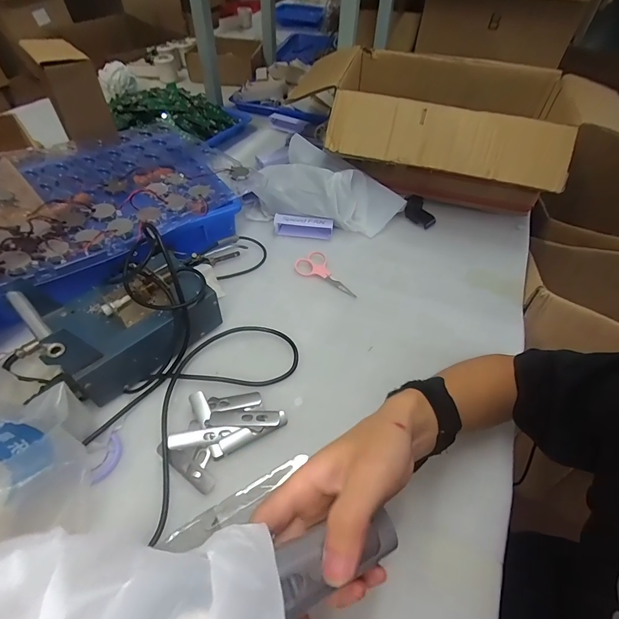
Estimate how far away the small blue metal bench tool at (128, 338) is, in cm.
44.2
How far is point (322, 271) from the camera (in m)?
0.577
